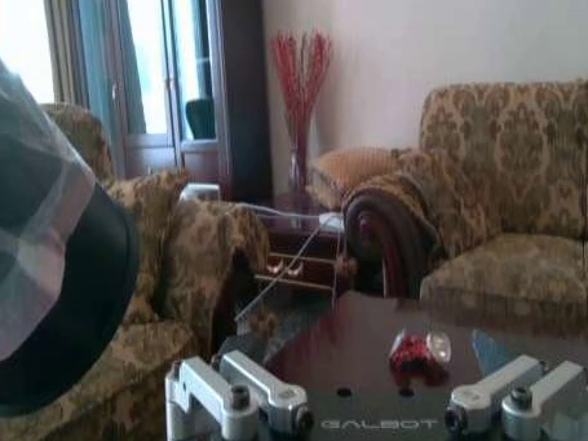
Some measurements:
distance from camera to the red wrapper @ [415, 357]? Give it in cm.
Approximately 76.1 cm.
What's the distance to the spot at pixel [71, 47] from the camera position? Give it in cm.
That's 327.6 cm.
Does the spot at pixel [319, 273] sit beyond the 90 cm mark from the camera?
yes
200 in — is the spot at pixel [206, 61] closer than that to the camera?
yes
